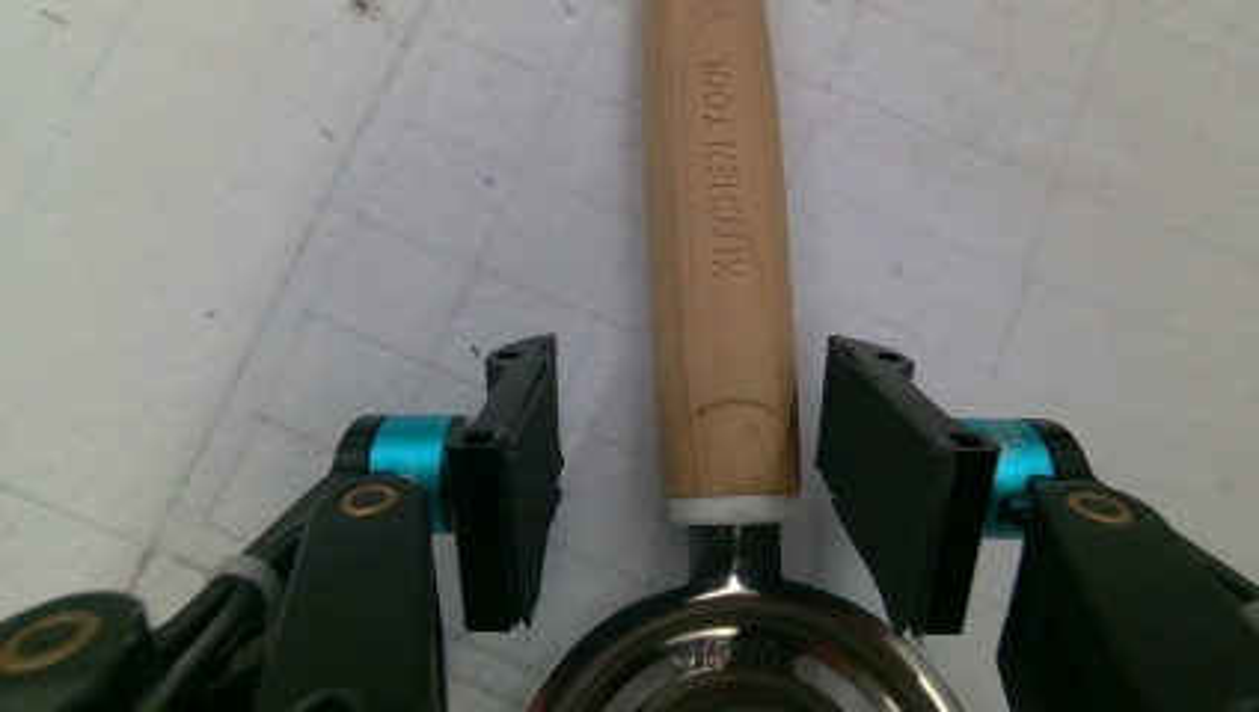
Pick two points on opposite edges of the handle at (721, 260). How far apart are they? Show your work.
Physical size ≈ 2.2 cm
Edge pixels: (650, 264), (786, 257)
Size in pixels = √((786 - 650)² + (264 - 257)²) = 136 px
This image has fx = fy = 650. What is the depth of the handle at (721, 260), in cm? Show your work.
Depth = focal length × physical size / size in pixels = 650 × 2.2 / 136 = 10.5 cm
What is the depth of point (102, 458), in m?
0.111
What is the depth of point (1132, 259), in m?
0.123
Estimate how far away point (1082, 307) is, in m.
0.121
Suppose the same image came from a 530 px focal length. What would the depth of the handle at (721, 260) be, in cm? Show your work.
Depth = focal length × physical size / size in pixels = 530 × 2.2 / 136 = 8.6 cm
